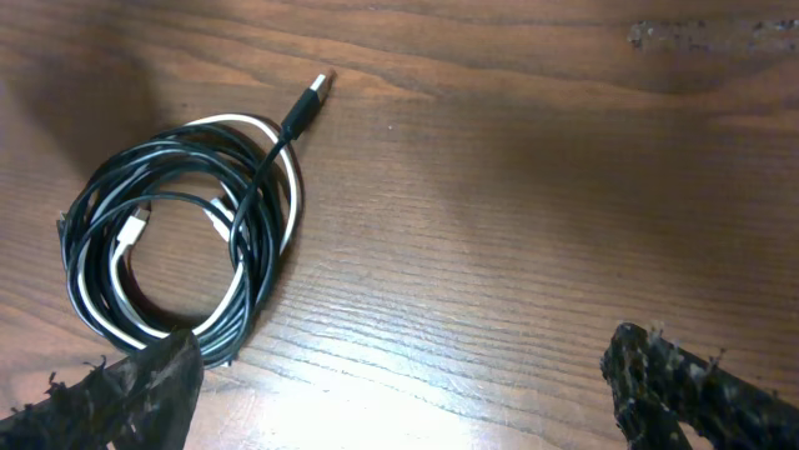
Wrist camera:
[INFO] the coil at pixel <176, 244> forward offset from the jaw tips along the gripper's axis: 15.4 centimeters.
[INFO] the coil at pixel <176, 244> left-right relation to gripper: Left.
[INFO] jaw tips to the black plug at pixel <313, 98> forward along the approach axis: 17.2 centimeters.
[INFO] the black plug at pixel <313, 98> vertical displacement from TCP boresight, wrist camera: 4.0 centimeters up.
[INFO] the black plug at pixel <313, 98> horizontal side vs hand: Left.
